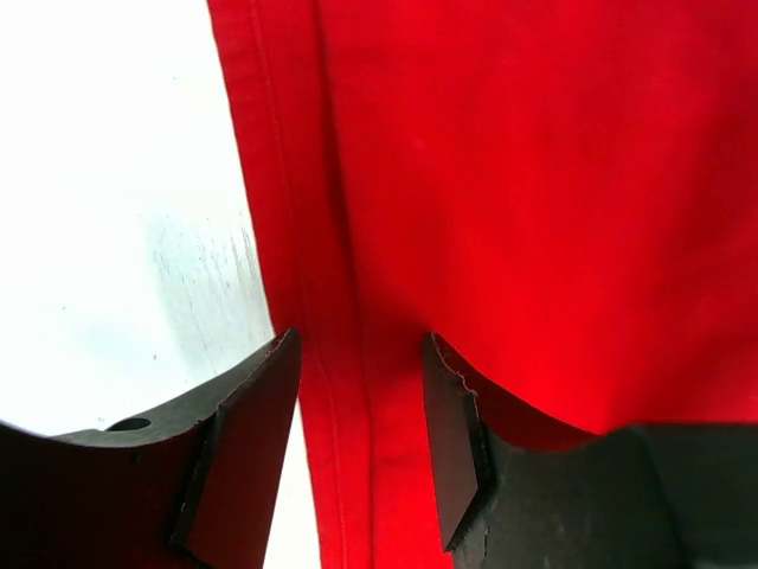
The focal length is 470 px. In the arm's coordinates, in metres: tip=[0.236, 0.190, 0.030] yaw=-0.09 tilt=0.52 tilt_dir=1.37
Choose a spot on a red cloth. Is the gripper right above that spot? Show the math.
Red cloth: pixel (519, 178)
Going straight down, the gripper lands at: (359, 333)
Gap right in the picture ≈ 0.048 m
Gap up in the picture ≈ 0.050 m
Picture right, in the arm's axes = (cos(yaw), sin(yaw)) = (cos(-0.09), sin(-0.09)) = (0.996, -0.090)
Picture up, in the arm's axes = (-sin(yaw), cos(yaw)) = (0.090, 0.996)
Move = gap right · picture right + gap up · picture up = 0.048 · (0.996, -0.090) + 0.050 · (0.090, 0.996) = (0.052, 0.045) m
Goal = tip + move = (0.236, 0.190) + (0.052, 0.045) = (0.288, 0.235) m
Length of the move = √(0.052² + 0.045²) = 0.069 m
Lined up (within 0.02 m)? 0.069 ≥ 0.02, so no
